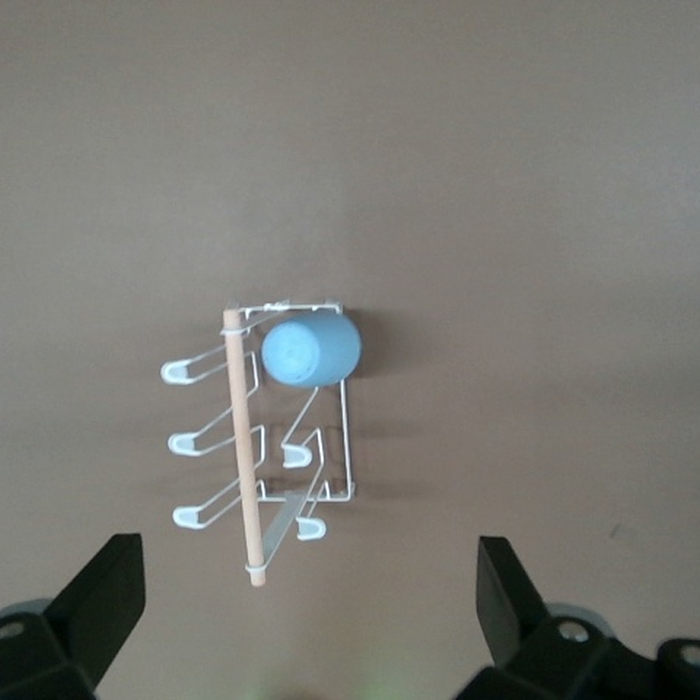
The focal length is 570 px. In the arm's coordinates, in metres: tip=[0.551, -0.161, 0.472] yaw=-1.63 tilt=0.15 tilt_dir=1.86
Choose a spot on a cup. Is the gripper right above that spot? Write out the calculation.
Cup: at (309, 352)
Going straight down, the gripper lands at: (397, 351)
Gap right in the image ≈ -0.065 m
Gap up in the image ≈ 0.022 m
Image right, in the arm's axes = (cos(yaw), sin(yaw)) = (cos(-1.63), sin(-1.63)) = (-0.059, -0.998)
Image up, in the arm's axes = (-sin(yaw), cos(yaw)) = (0.998, -0.059)
Move = gap right · image right + gap up · image up = -0.065 · (-0.059, -0.998) + 0.022 · (0.998, -0.059) = (0.026, 0.064) m
New position = tip + move = (0.551, -0.161) + (0.026, 0.064) = (0.577, -0.097) m
Length of the move = √(0.026² + 0.064²) = 0.069 m
Lined up (within 0.02 m)? 0.069 ≥ 0.02, so no
